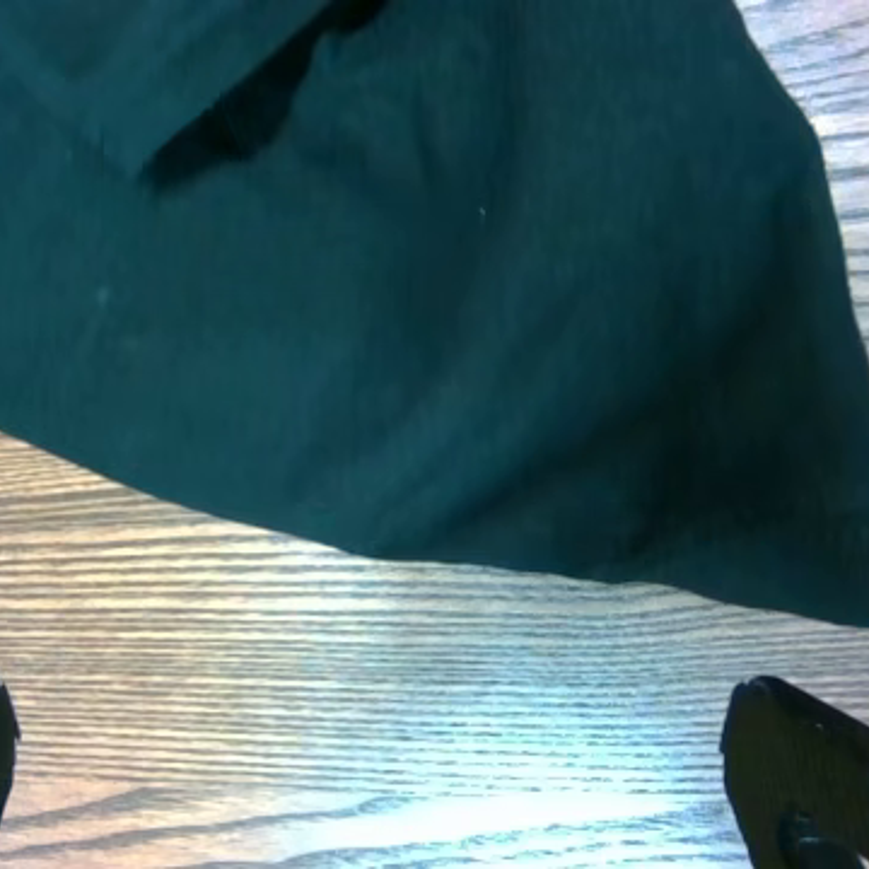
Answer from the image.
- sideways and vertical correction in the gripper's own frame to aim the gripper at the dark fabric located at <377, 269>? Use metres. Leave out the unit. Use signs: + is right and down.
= (0.002, -0.027)
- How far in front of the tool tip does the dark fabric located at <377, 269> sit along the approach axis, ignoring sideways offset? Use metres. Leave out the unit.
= 0.121
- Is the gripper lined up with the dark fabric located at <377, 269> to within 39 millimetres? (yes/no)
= Yes
